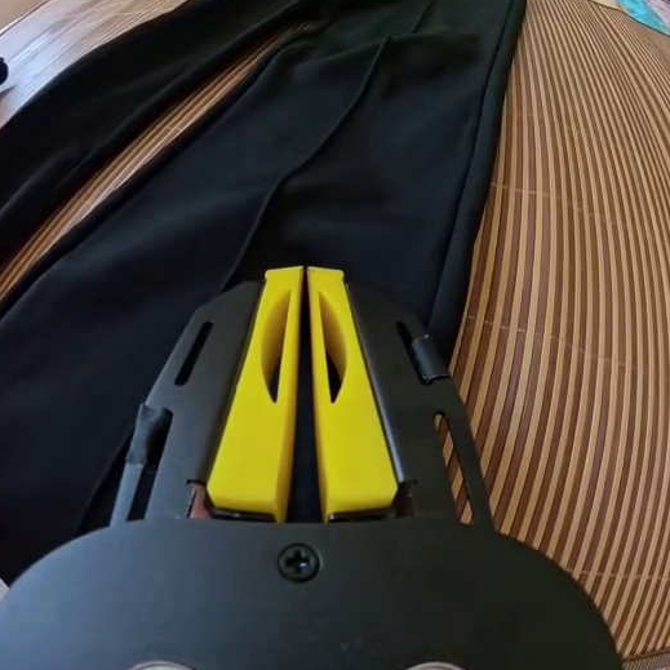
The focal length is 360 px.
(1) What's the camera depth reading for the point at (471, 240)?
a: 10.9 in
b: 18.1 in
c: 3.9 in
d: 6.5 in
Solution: d: 6.5 in
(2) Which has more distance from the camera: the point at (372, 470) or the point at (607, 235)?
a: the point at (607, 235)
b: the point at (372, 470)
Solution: a: the point at (607, 235)
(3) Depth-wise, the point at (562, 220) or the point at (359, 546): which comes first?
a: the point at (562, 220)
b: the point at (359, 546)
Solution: b: the point at (359, 546)
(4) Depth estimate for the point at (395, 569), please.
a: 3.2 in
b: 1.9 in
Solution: b: 1.9 in
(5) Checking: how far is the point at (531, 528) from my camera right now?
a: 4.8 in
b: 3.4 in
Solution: a: 4.8 in
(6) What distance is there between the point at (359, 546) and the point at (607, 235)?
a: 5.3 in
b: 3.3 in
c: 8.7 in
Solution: c: 8.7 in
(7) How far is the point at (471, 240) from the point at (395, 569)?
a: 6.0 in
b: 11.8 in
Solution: a: 6.0 in
